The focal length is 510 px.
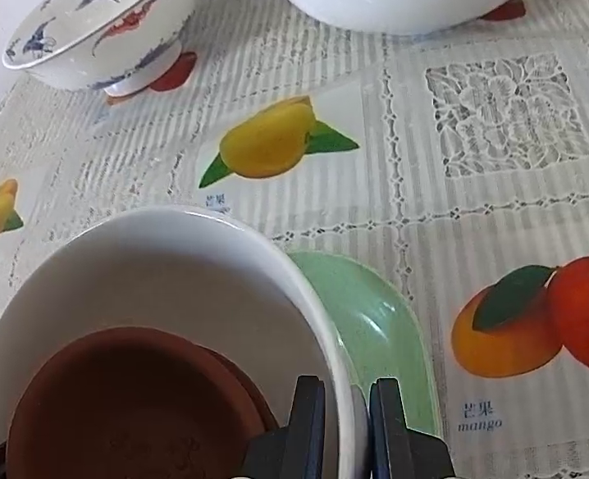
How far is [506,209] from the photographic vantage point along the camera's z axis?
21.5cm

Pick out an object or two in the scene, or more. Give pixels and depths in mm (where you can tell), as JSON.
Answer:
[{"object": "white bowl", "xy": [139, 271], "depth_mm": 144}, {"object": "green plate", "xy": [394, 328], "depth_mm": 154}, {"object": "table", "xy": [582, 279], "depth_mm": 185}, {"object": "blue-and-white crane bowl", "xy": [107, 16]}]

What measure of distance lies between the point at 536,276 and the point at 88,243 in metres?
0.17

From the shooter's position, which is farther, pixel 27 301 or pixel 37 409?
pixel 27 301

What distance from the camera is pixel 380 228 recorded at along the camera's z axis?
0.23 metres

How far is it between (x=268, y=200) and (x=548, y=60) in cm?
18.0

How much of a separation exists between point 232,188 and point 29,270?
155 millimetres

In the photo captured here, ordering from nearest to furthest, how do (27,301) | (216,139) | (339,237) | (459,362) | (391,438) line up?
(391,438) → (27,301) → (459,362) → (339,237) → (216,139)

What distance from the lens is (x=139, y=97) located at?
14.66 inches

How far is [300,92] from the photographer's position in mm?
306

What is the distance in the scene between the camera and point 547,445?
0.511ft

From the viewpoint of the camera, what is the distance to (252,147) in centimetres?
28.2

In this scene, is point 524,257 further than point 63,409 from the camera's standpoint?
Yes

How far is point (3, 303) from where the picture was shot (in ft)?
0.98

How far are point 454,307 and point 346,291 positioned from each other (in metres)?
0.06

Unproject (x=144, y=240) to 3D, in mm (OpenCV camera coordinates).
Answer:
(-43, 0, 140)

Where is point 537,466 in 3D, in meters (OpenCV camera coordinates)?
(0.086, 0.081, 0.153)

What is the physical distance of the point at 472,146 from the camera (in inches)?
9.49
